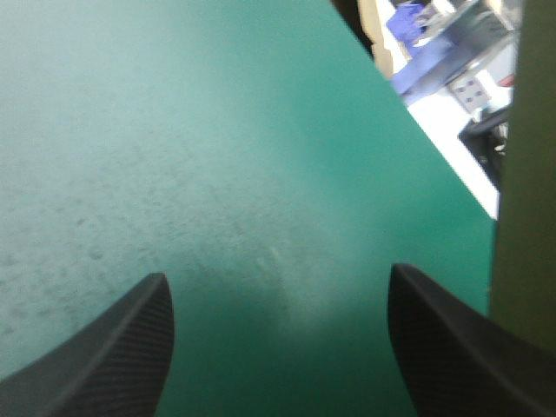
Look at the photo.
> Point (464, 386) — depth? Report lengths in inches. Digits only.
3.0
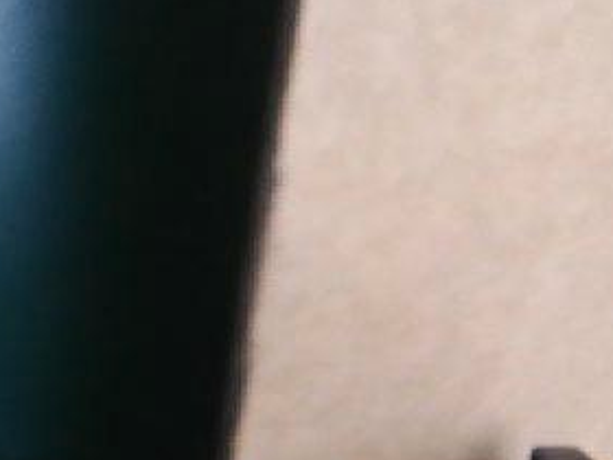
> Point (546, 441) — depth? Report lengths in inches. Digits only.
5.3
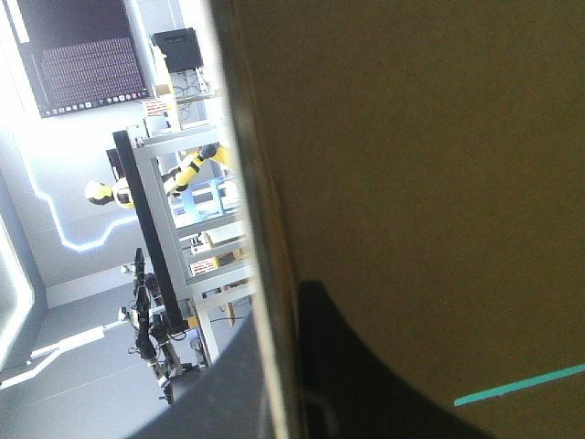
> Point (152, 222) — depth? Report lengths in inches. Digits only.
116.2
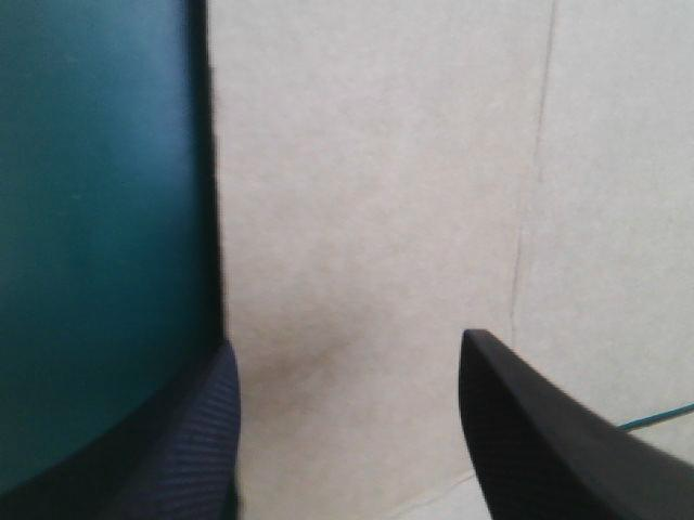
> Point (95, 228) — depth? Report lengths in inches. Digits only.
4.9
